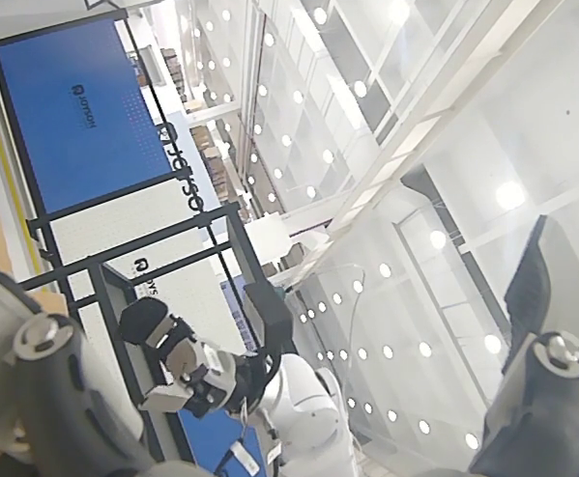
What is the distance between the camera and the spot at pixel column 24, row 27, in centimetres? ~343.0 cm
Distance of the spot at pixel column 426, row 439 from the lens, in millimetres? ~6577 mm
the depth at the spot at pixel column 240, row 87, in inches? ~229.5 in
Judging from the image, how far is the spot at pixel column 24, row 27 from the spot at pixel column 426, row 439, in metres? ~6.727 m
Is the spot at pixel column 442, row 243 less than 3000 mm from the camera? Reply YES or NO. NO
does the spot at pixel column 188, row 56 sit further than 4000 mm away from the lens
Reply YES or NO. YES
